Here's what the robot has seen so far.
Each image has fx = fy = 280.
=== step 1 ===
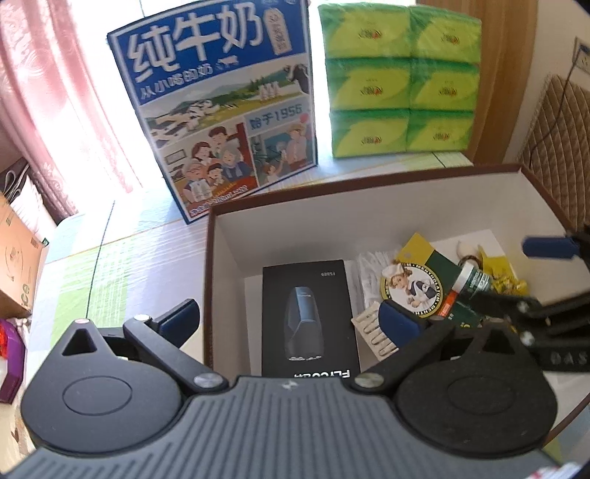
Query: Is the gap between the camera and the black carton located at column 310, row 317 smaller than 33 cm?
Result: Yes.
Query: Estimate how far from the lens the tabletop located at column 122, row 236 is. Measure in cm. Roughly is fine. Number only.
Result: 38
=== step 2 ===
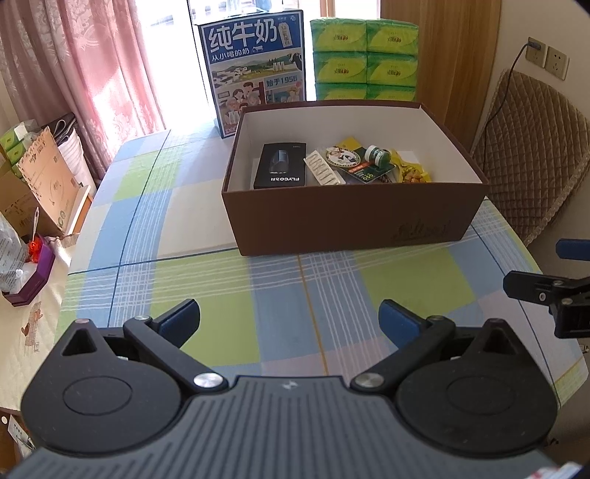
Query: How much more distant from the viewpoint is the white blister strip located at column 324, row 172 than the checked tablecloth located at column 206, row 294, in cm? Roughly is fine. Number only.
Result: 7
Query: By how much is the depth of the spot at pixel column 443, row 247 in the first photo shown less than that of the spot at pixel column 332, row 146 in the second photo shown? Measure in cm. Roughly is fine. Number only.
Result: 22
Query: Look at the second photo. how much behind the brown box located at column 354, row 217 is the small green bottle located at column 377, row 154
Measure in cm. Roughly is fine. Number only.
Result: 10
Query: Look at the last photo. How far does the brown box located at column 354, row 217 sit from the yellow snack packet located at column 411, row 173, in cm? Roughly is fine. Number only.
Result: 21
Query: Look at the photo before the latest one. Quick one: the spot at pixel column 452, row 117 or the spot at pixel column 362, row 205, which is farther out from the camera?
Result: spot at pixel column 452, row 117
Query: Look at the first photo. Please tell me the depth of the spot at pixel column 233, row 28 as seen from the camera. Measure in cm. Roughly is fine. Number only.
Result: 23
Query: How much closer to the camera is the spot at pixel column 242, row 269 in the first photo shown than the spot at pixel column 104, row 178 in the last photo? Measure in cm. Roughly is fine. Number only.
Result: 27
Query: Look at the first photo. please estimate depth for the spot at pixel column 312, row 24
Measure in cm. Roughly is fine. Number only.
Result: 30
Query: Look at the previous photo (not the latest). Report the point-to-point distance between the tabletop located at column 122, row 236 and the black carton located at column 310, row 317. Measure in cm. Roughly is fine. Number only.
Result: 33
